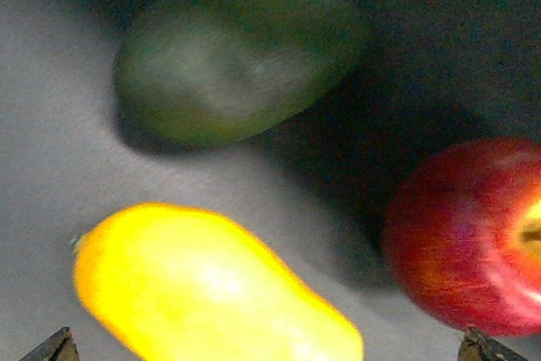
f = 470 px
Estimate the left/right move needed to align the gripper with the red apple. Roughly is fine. right: 3 inches
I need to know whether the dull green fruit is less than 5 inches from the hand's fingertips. yes
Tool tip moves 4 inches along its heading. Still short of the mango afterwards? no
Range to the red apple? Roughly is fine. about 6 inches
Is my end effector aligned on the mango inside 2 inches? yes
